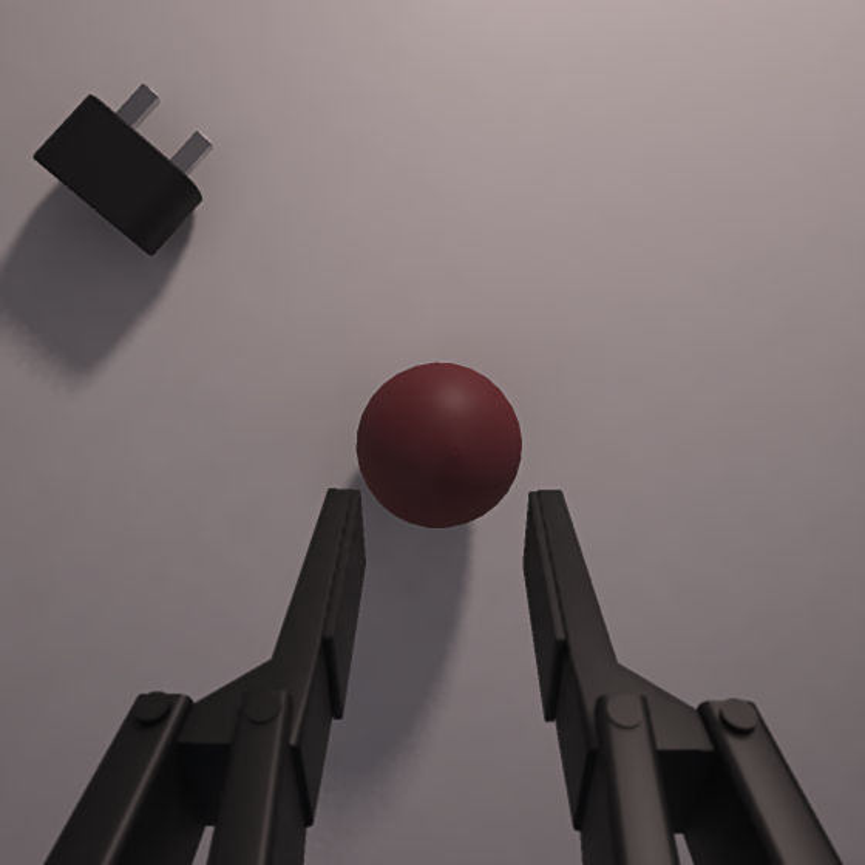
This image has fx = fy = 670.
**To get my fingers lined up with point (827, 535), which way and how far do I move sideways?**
Around 167 mm to the right.

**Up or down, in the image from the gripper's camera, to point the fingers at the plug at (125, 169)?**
Move up in the image.

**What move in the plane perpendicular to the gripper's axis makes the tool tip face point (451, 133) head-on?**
That's 2 mm to the right and 56 mm up.

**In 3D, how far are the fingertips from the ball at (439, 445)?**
It's 63 mm.

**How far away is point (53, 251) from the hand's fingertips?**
It's 183 mm.

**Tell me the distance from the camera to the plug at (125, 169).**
It's 212 mm away.

